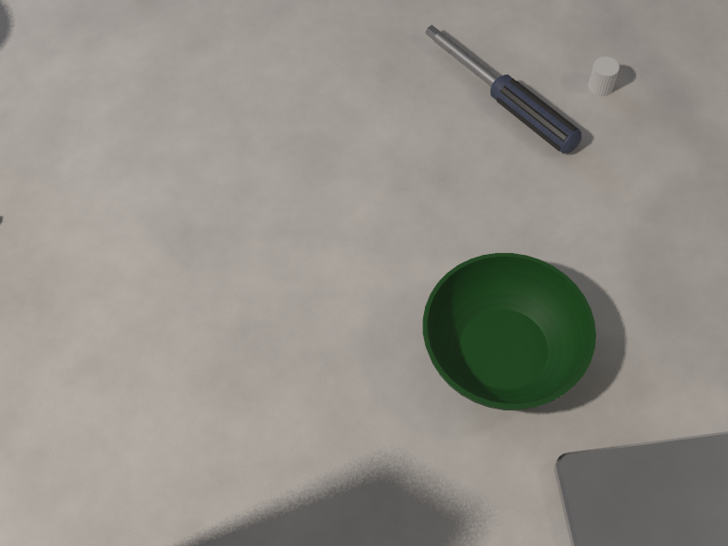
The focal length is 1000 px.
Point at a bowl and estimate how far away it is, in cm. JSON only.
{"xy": [509, 331], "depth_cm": 66.7}
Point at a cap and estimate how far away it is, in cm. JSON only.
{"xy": [603, 75], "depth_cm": 74.6}
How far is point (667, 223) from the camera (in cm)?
71.0
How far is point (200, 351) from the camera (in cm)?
66.8
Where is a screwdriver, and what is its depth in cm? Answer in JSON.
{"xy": [516, 98], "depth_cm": 74.1}
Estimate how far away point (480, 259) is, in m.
0.66
